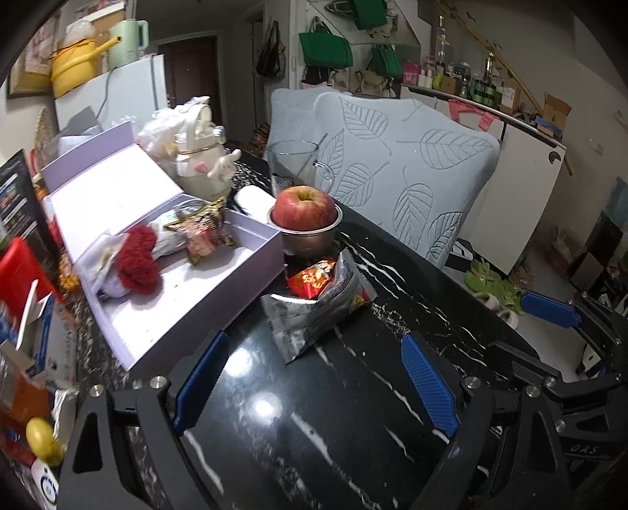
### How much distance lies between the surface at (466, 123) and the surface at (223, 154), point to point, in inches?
52.3

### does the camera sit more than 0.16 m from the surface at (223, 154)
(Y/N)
Y

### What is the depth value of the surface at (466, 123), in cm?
97.9

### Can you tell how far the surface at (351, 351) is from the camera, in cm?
22.7

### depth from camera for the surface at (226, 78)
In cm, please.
259.8

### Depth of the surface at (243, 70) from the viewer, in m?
2.290

